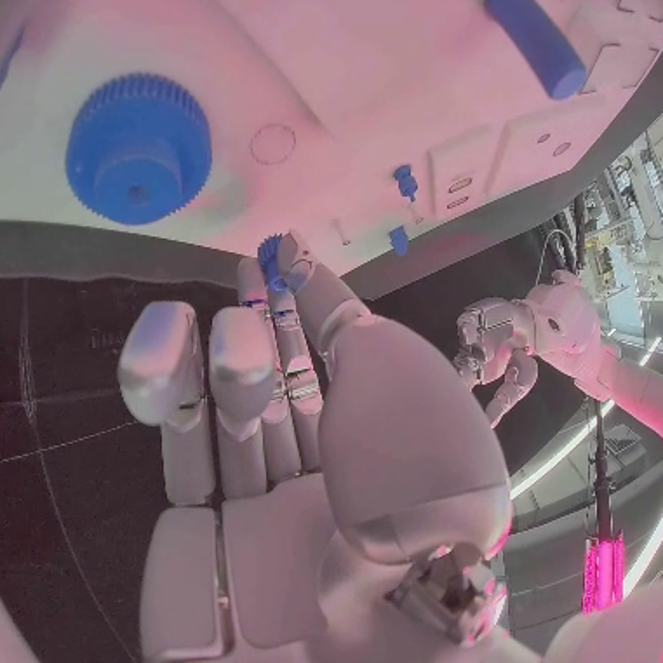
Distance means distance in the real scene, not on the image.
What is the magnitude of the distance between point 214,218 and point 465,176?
20.1 centimetres

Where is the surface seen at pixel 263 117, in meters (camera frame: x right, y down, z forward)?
(-0.031, -0.075, 0.085)

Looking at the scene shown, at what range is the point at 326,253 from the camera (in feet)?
0.866

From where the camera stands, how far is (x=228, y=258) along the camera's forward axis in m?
0.191

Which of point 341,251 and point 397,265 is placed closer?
point 341,251

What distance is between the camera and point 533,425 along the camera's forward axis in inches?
39.96

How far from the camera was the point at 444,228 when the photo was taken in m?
0.312

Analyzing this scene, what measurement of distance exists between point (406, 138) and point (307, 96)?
7.9 centimetres

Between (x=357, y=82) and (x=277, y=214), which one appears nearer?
(x=357, y=82)

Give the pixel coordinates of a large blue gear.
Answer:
[138, 147]

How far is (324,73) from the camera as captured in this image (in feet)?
0.220

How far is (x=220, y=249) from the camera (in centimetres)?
17.2

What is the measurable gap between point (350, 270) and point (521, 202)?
297 mm

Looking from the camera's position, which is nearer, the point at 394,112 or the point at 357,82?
the point at 357,82

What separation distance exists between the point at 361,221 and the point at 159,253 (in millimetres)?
178

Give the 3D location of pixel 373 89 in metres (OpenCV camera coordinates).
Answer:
(0.017, -0.085, 0.080)

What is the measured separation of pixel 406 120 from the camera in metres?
0.108

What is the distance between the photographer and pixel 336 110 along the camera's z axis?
0.083m
